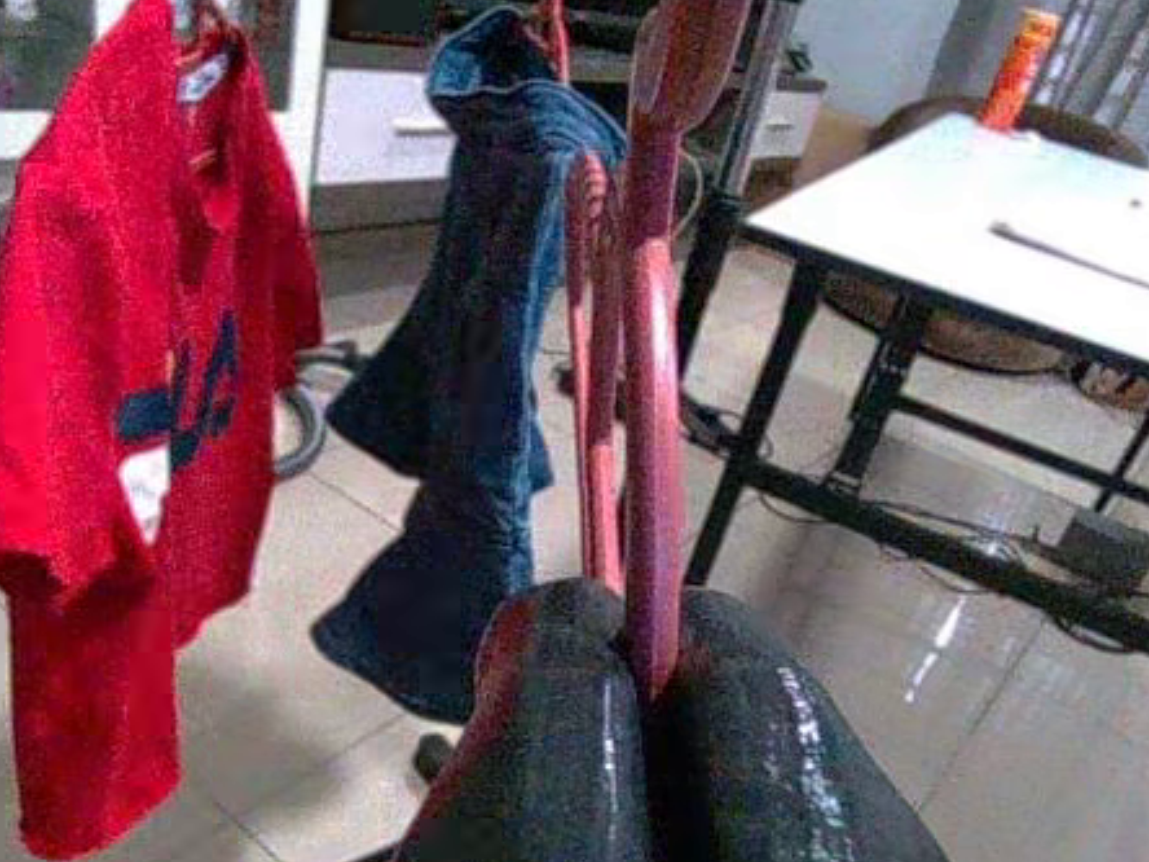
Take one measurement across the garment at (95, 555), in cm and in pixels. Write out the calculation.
True size ≈ 40.0 cm
Opposite edges: (26, 838), (209, 92)
Size in the image = √((209 - 26)² + (838 - 92)²) = 768 px
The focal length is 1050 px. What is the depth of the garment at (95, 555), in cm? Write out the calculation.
Distance from the camera = focal length · true size / size in the image = 1050 · 40.0 / 768 = 54.7 cm
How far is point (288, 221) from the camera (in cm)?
64.5
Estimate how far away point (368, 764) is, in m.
1.126
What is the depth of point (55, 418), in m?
0.444
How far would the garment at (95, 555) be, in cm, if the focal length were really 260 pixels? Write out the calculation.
Distance from the camera = focal length · true size / size in the image = 260 · 40.0 / 768 = 13.5 cm
